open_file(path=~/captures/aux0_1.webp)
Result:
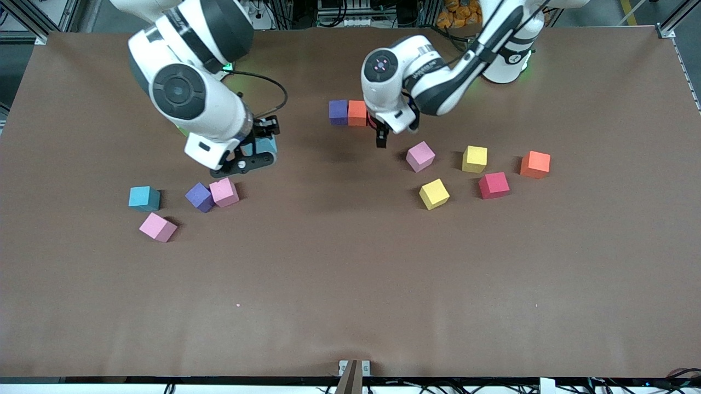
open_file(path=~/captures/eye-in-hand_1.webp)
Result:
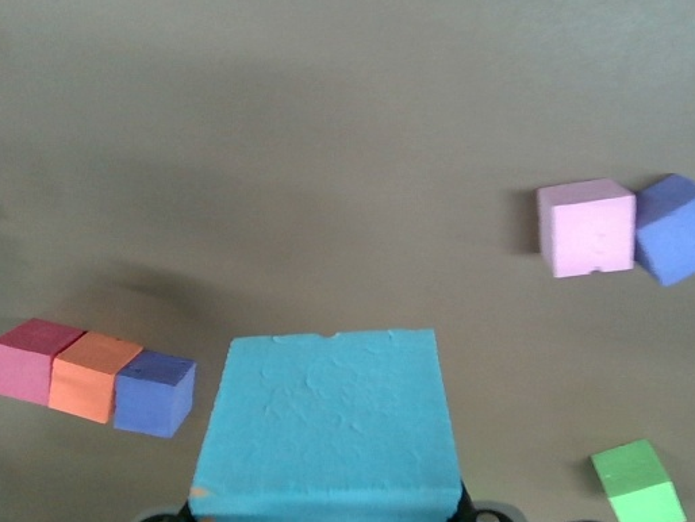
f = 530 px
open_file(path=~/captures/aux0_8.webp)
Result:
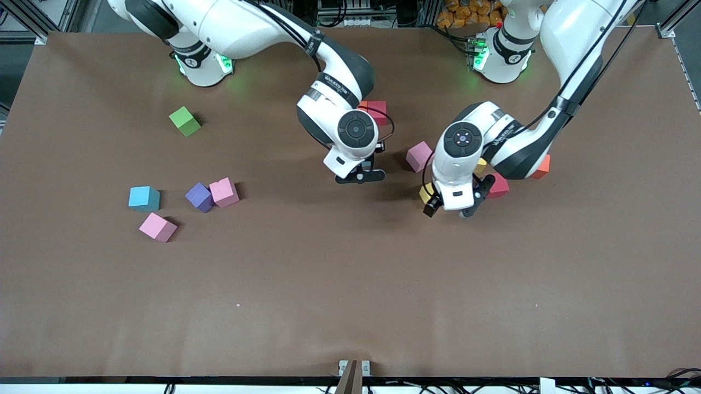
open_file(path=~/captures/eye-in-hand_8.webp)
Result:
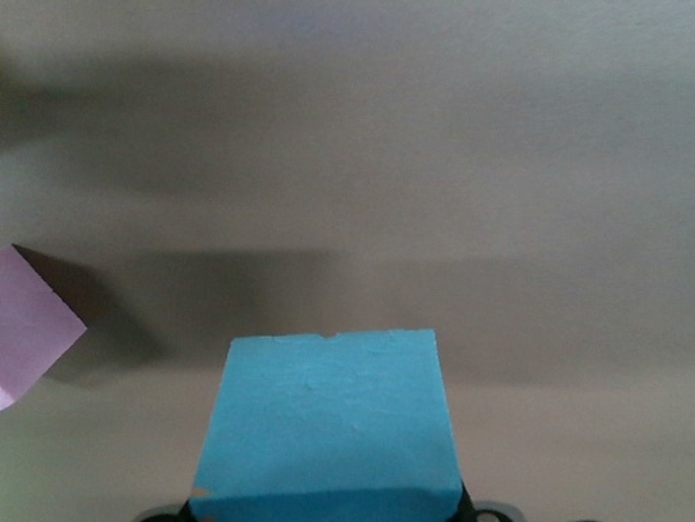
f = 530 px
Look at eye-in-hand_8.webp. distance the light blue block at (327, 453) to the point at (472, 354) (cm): 18.3
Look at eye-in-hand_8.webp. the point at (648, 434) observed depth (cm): 30.3
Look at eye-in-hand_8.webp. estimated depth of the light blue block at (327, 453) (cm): 12.1
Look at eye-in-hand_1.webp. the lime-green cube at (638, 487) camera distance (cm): 49.6
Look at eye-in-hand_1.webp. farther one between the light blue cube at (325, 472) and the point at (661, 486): point at (661, 486)
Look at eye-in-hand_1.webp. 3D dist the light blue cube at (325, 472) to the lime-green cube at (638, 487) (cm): 51.2
